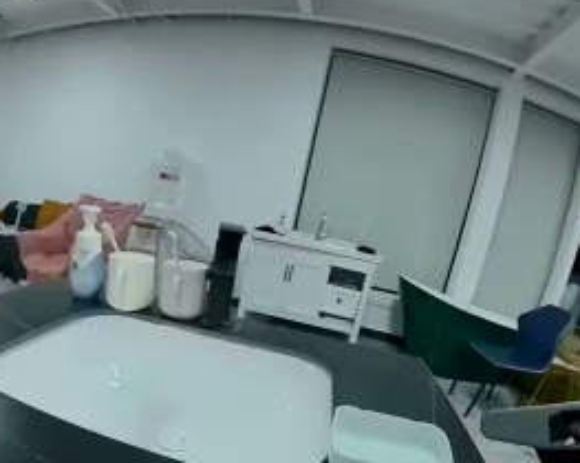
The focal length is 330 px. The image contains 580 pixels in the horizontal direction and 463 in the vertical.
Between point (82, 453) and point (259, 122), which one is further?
point (259, 122)

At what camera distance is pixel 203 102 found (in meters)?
3.23

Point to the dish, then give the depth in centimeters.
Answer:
(391, 448), 28.4 centimeters

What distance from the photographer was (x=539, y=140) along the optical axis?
289.7 centimetres

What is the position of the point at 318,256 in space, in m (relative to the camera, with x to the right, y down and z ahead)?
(0.221, 0.192, 2.586)

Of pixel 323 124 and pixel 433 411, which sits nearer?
pixel 433 411

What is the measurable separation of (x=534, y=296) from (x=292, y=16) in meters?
3.57

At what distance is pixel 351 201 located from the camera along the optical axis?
3189 millimetres

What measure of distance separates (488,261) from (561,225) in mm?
902

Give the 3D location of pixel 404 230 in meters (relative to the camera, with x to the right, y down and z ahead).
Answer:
(1.096, -0.037, 3.135)

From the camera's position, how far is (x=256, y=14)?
117.63 inches

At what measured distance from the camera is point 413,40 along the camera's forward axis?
3.02 metres

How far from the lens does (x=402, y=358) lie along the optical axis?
1.879ft

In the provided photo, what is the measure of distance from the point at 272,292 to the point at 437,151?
2.05 metres

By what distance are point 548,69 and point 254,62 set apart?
8.857ft

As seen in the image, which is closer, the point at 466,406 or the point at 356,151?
the point at 466,406

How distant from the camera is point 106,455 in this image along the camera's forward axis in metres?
0.22

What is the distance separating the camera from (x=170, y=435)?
0.878 ft
